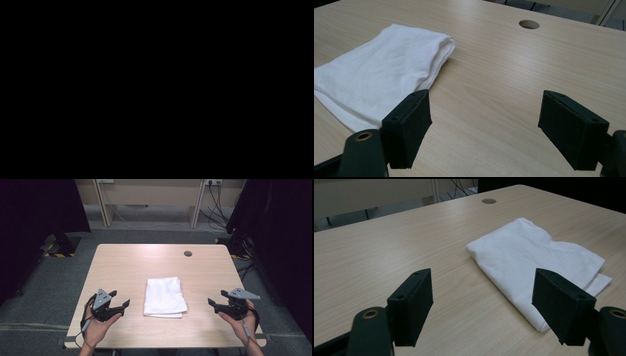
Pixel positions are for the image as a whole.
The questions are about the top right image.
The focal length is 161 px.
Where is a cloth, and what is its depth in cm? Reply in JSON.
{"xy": [377, 70], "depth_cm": 22.9}
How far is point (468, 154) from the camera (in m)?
0.180
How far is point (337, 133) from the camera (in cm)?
19.6
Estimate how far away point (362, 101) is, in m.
0.205
